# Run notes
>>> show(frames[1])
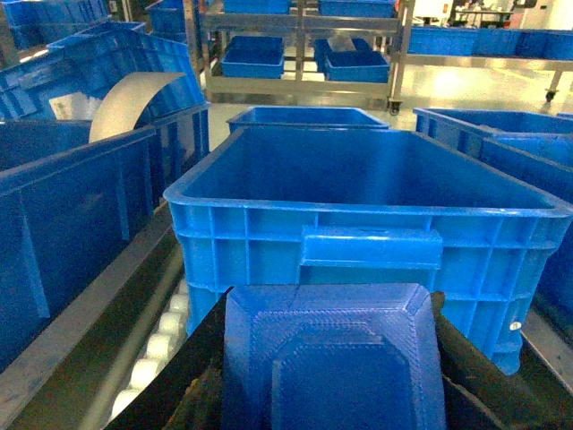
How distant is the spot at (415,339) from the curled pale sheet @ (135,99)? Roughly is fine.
63 cm.
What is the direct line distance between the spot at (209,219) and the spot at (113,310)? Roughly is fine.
21 cm.
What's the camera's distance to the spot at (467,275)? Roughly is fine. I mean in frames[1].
29 cm.
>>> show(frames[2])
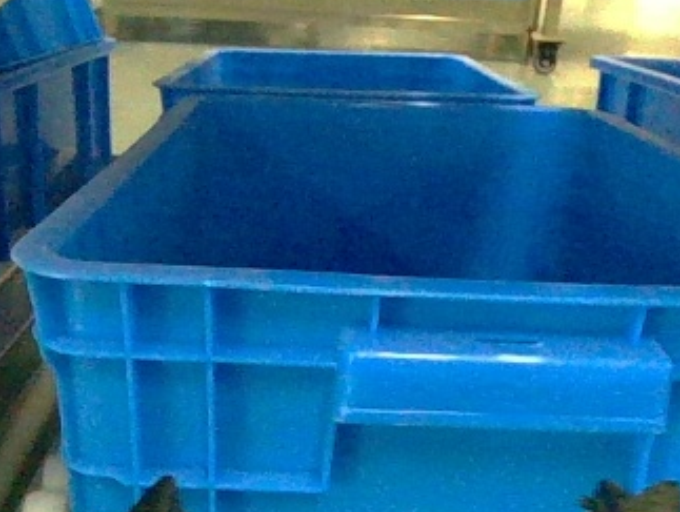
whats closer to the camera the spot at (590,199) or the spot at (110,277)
The spot at (110,277).
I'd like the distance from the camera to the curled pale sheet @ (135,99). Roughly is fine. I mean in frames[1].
59 cm.
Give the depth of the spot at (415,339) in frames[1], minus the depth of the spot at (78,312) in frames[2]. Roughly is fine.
-19 cm.
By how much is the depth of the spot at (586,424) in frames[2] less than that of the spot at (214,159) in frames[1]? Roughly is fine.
14 cm.
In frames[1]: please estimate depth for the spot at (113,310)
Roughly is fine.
39 cm.
